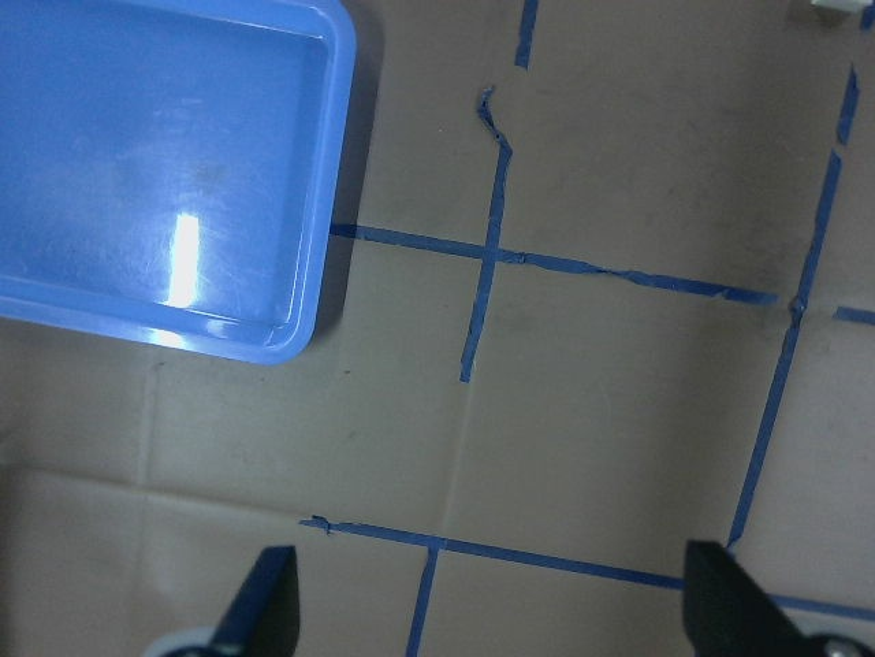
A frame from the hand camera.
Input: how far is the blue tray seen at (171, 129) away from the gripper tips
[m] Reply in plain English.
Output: Estimated at 0.429 m.
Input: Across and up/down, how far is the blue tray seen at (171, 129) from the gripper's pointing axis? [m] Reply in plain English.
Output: Shift 0.213 m to the left and 0.170 m up.
